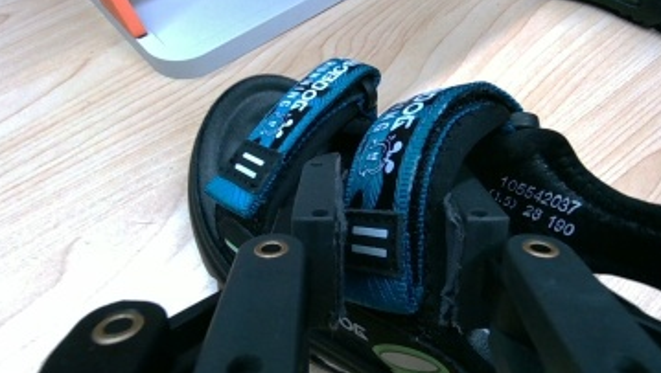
### I want to know how far the point at (415, 136) is from the camera.
9.3 cm

### Quick one: depth of the point at (396, 21)?
23.4 cm

### What distance is the point at (13, 293) from the camera at?
15.5 cm

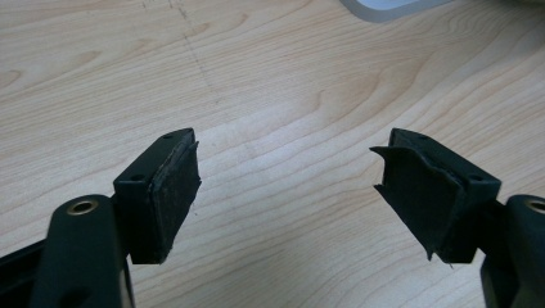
### I want to know how far the point at (125, 102) is from the camera.
18.3 cm

### Quick one: depth of the point at (10, 172)?
15.5 cm

### What distance is the point at (298, 232) from the camera at?
15.1 cm

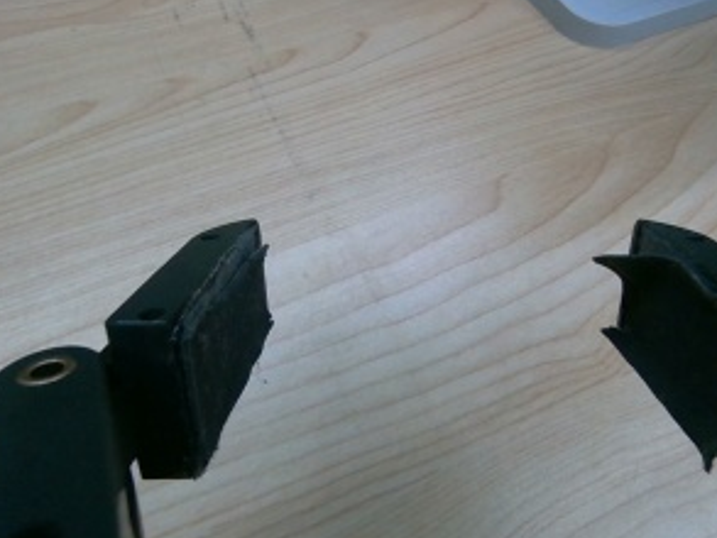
### I want to know how far the point at (390, 255) is from the camera.
18.5 cm

### Quick one: depth of the point at (382, 390)?
16.2 cm

### What distance is the point at (255, 473) from the camera at?
15.1 cm

